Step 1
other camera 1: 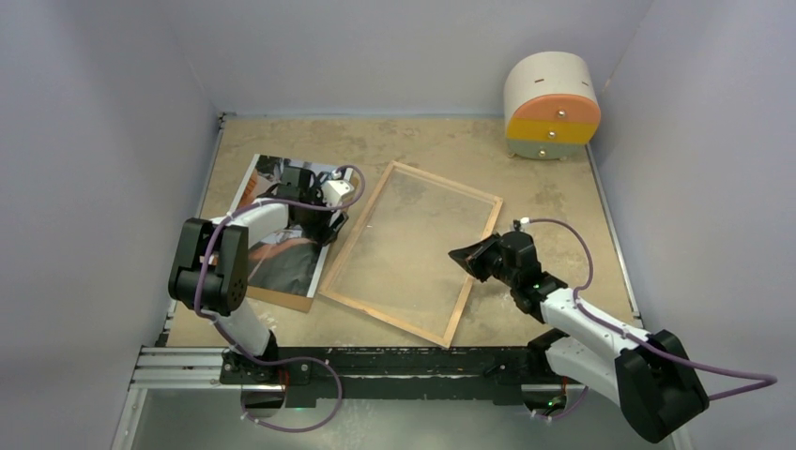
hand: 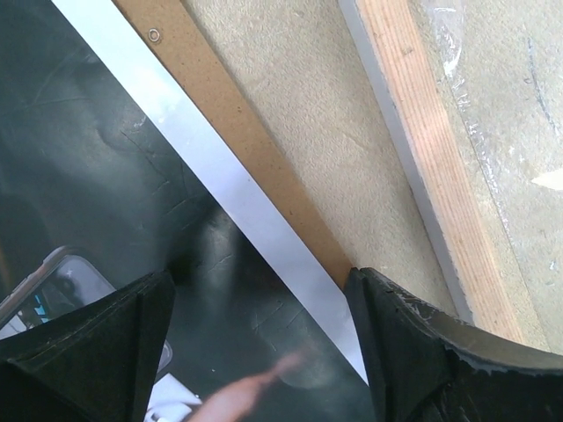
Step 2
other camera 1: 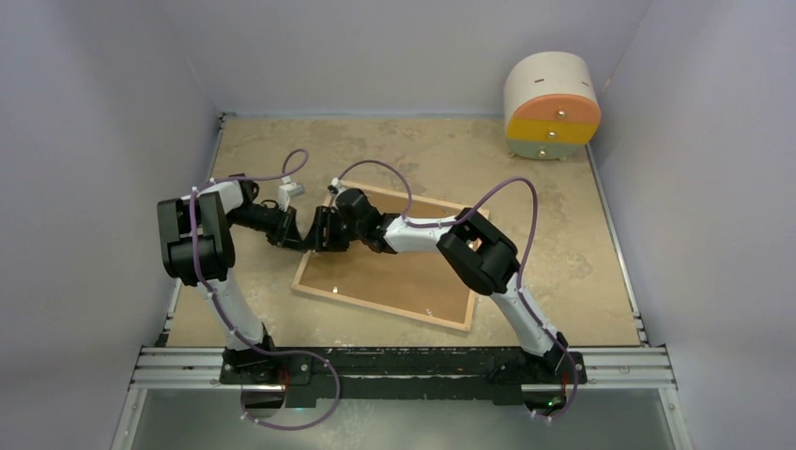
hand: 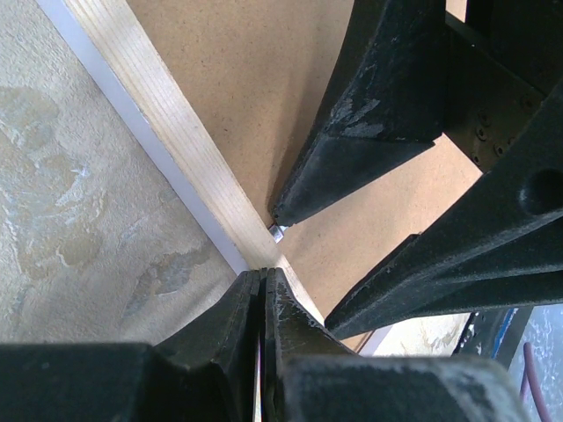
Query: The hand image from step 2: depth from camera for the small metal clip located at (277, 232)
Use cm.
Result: ~16.1 centimeters
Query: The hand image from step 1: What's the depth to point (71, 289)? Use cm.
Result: ~15.6 centimeters
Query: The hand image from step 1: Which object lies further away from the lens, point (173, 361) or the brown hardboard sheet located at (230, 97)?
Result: Point (173, 361)
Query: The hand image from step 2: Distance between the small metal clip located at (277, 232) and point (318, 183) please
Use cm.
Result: ~2.8 centimeters
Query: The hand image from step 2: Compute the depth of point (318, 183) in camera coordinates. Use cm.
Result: ~15.2 centimeters
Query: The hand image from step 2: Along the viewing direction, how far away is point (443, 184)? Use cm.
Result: ~24.1 centimeters
